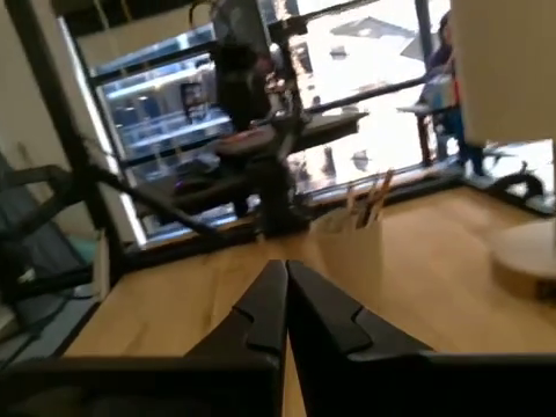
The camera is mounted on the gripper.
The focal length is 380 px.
Guess how far the point at x=306, y=16 is from the lens. Measure in centimetres. Format: JSON Answer: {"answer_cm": 345}
Which has the larger distance to the camera, the point at x=536, y=231 or the point at x=79, y=58? Format: JSON Answer: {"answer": "point at x=79, y=58"}
depth of the point at x=127, y=85
Measure in centimetres. Format: JSON Answer: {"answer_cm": 367}
Distance between the point at x=481, y=110 and the point at x=79, y=58 please
Measure in centimetres. Format: JSON Answer: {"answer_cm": 405}
Tell me how far into the scene the point at x=481, y=110 sits, measured from the camera. Measure in centimetres. Format: JSON Answer: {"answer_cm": 38}
the depth at the point at x=122, y=42? Measure in centimetres. Format: JSON Answer: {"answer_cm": 352}
What depth does the camera see the point at x=29, y=41 at? Measure in centimetres. Format: JSON Answer: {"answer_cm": 64}
